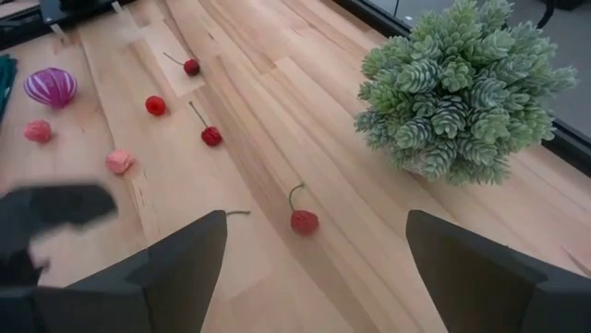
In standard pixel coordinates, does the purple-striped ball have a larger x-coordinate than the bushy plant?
no

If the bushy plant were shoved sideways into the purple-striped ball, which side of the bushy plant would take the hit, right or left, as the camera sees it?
left

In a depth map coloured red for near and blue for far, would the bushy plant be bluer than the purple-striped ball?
no

